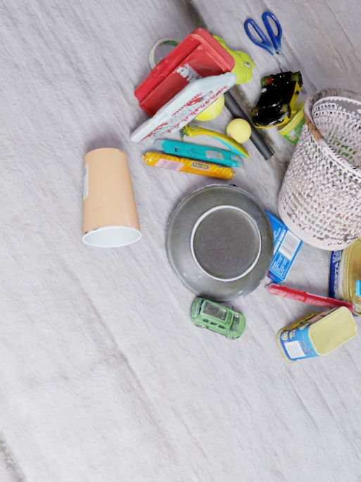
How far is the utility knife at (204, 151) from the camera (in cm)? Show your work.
Edge pixels: (153, 144), (242, 162)
True size across the view ≈ 14.4 cm
Size in pixels = √((242 − 153)² + (162 − 144)²) = 91 px
Focal length ≈ 640 px
Depth = focal length × true size ÷ size in pixels = 640 × 14.4 ÷ 91 = 101.3 cm
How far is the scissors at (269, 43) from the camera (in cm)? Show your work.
Edge pixels: (260, 14), (288, 70)
True size across the view ≈ 11.4 cm
Size in pixels = √((288 − 260)² + (70 − 14)²) = 63 px
Depth = focal length × true size ÷ size in pixels = 640 × 11.4 ÷ 63 = 115.8 cm
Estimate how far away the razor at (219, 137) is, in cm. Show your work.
Edge pixels: (179, 132), (248, 153)
True size across the view ≈ 11.5 cm
Size in pixels = √((248 − 179)² + (153 − 132)²) = 72 px
Depth = focal length × true size ÷ size in pixels = 640 × 11.5 ÷ 72 = 102.2 cm
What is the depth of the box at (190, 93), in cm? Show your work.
Edge pixels: (130, 139), (225, 50)
True size across the view ≈ 18.3 cm
Size in pixels = √((225 − 130)² + (139 − 50)²) = 130 px
Depth = focal length × true size ÷ size in pixels = 640 × 18.3 ÷ 130 = 90.1 cm
